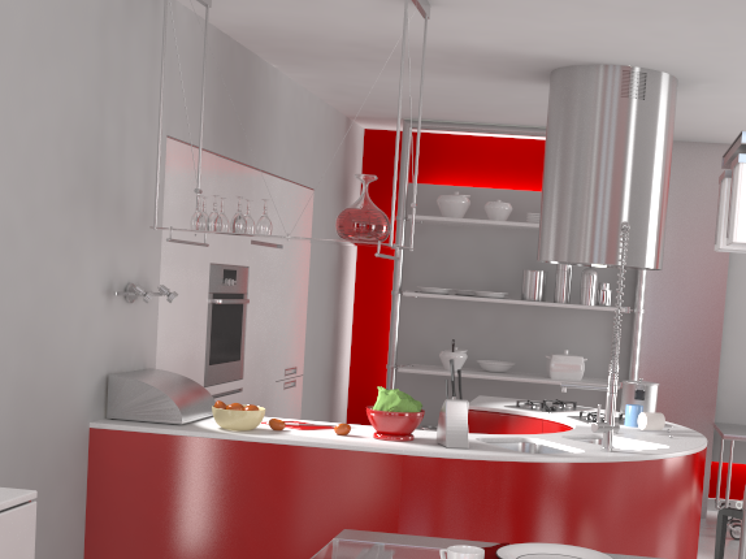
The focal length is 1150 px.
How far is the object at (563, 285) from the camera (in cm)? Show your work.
Edges: (565, 263), (561, 303)
Physical span: about 27.1 cm
Span in pixels = sqrt((565 - 561)^2 + (303 - 263)^2) = 40 px
Distance from the camera = focal length * physical span / span in pixels = 1150 * 27.1 / 40 = 779.1 cm
